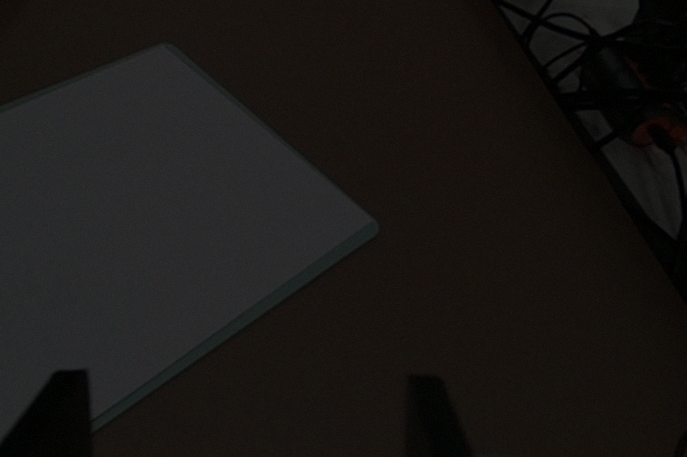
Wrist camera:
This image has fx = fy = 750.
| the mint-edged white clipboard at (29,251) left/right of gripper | Left. |
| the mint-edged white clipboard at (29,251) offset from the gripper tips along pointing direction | 24 centimetres. |
